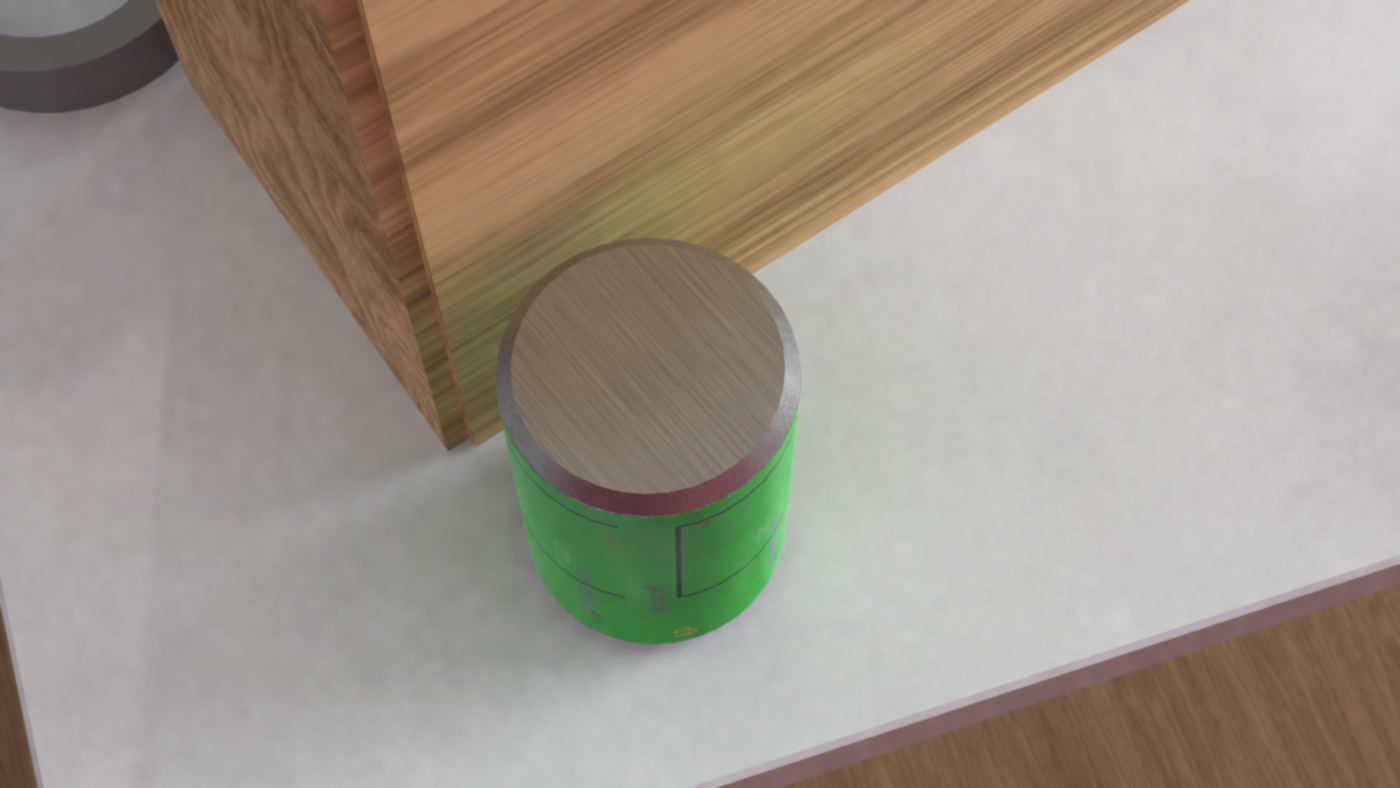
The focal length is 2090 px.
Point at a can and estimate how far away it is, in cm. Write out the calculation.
Position in the image: (651, 435)
Opposite edges: (506, 441), (794, 441)
Apparent size = 794 - 506 = 288 px
True size: about 6.9 cm
Distance = focal length * true size / apparent size = 2090 * 6.9 / 288 = 50.1 cm
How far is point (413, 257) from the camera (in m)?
0.506
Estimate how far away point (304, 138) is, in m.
0.517
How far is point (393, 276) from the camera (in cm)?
51.6
